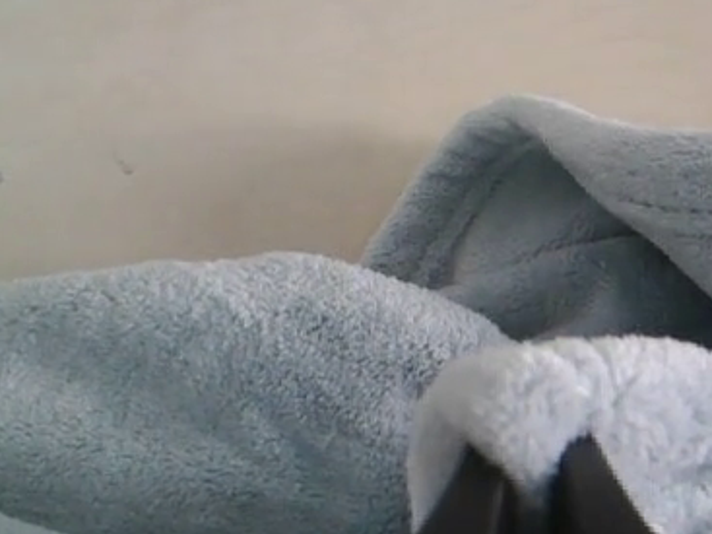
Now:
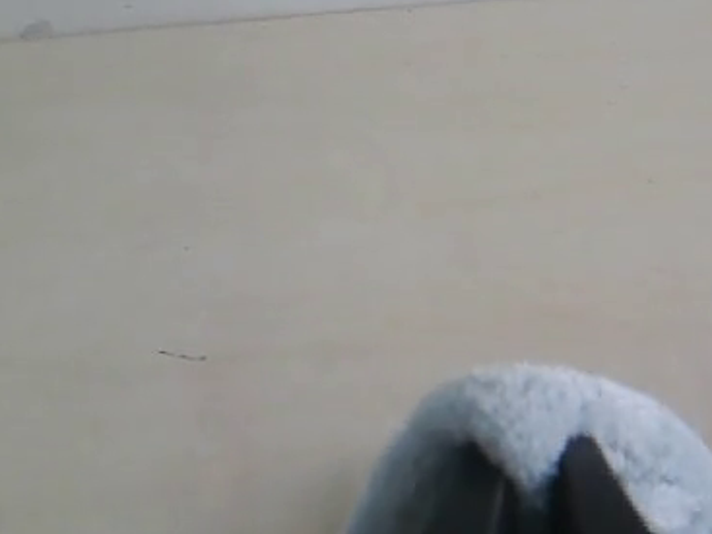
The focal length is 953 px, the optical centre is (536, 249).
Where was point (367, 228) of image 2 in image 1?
out of view
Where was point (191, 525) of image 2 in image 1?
[99, 74]
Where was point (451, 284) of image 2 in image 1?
out of view
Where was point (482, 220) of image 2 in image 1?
out of view
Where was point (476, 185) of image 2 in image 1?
out of view
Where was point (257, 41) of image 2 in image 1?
out of view
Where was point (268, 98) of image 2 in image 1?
out of view
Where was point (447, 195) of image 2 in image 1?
out of view
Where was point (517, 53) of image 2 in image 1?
out of view
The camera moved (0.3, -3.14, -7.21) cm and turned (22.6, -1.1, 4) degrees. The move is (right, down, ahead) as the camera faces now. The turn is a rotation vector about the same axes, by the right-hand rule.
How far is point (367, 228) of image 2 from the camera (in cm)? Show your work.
In image 1: out of view, so can't triangulate
Depth by eye ≈ 47.7 cm
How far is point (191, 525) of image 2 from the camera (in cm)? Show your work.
In image 1: (99, 74)
Lens distortion: small
With the camera's turn undone = (99, 74) rotated by (-22.6, 1.1, -4) degrees = (118, 485)
Parallax in x = 118 − 191 = -73 px
Pixels from centre = 118 − 536 = -418 px
Depth = (focal length × move right − pixels from centre × move ahead) / parallax = (953 × 0.3 − (-418) × (-7.21)) / (-73) = (285.9 − 3013.78) / (-73) = -2727.88 / (-73) = 37.4 cm
